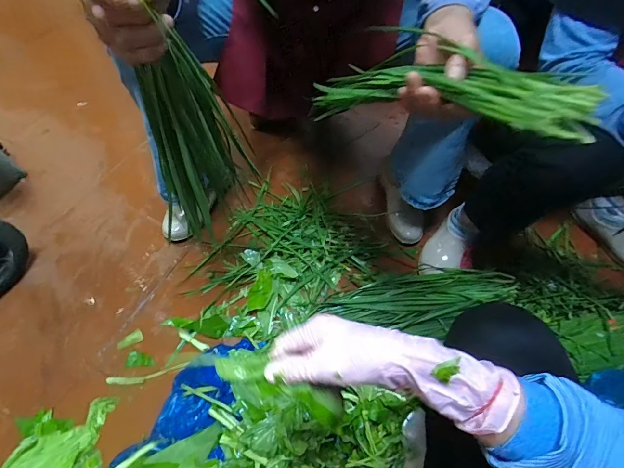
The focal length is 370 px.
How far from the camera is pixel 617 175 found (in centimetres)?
51.1

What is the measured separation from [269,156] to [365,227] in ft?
0.973

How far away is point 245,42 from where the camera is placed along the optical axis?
0.646 m

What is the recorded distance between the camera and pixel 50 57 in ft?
2.965

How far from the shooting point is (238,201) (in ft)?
2.913

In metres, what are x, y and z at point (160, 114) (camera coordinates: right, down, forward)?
(-0.164, -0.129, 0.402)

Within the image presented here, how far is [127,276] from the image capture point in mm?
776

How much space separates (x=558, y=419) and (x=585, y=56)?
1.409ft

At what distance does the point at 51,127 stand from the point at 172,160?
0.700 metres

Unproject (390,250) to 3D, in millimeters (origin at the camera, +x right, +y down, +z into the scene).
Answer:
(183, 38, 866)

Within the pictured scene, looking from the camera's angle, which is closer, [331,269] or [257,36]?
[257,36]

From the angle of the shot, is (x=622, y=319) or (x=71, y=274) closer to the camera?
(x=622, y=319)

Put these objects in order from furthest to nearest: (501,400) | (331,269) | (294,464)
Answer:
(331,269), (294,464), (501,400)

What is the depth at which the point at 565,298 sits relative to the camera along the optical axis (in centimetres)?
74.0

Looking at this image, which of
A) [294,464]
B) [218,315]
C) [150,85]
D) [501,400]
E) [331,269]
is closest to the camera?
[501,400]

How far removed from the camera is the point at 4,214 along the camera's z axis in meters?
0.820

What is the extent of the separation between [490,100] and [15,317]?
874 millimetres

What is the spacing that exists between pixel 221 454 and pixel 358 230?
0.520 meters

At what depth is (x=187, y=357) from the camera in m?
0.692

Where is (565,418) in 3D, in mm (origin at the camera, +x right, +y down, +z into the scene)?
(189, 137, 276)

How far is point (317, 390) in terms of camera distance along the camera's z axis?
12.51 inches

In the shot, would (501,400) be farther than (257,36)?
No

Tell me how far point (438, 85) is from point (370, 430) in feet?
1.679
